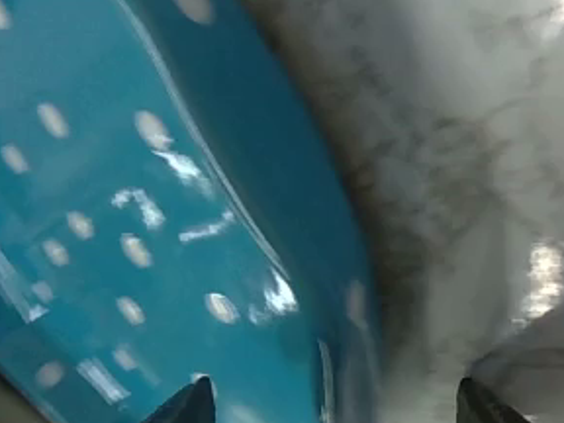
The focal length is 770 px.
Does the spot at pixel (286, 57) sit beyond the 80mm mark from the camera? Yes
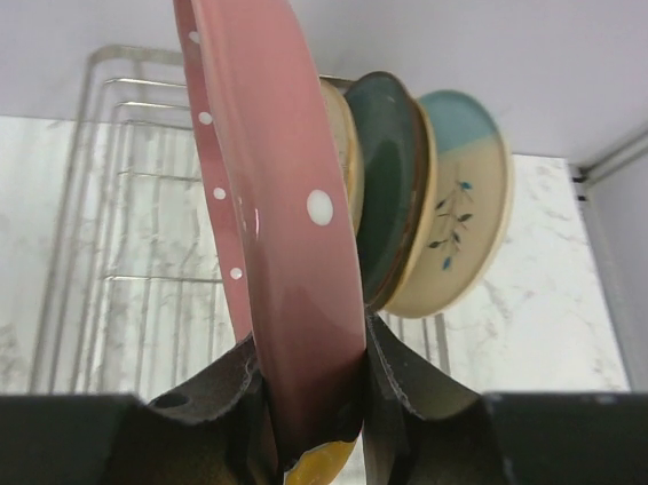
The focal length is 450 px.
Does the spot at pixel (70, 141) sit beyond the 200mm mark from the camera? Yes
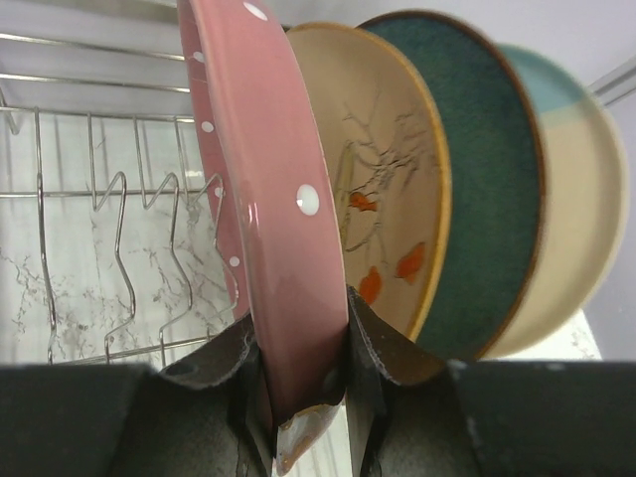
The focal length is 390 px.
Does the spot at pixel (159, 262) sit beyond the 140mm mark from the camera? Yes
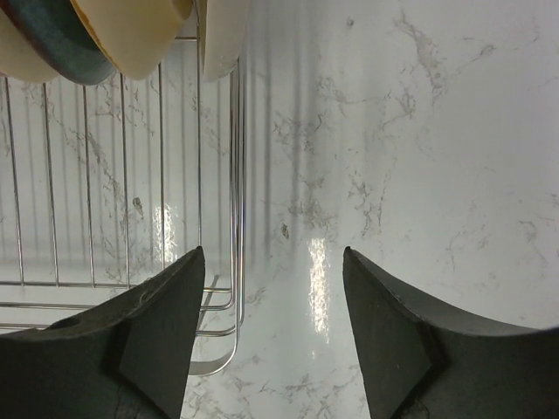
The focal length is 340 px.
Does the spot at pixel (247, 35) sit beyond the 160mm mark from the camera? Yes
